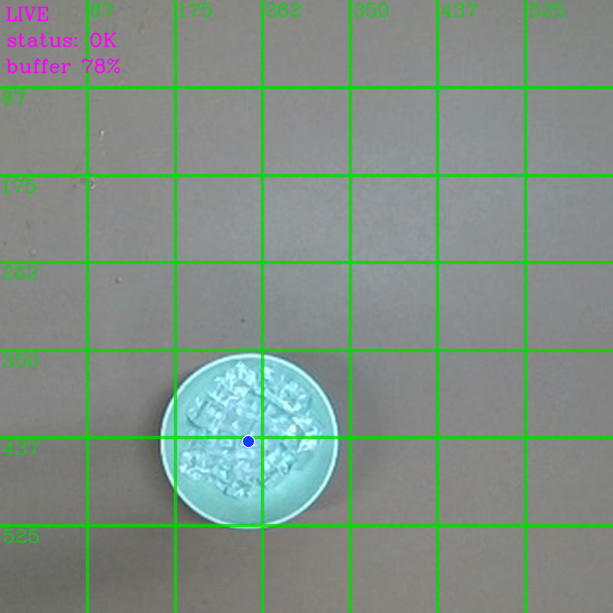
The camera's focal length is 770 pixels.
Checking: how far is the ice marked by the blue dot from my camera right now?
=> 60.9 cm
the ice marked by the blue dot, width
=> 10.0 cm
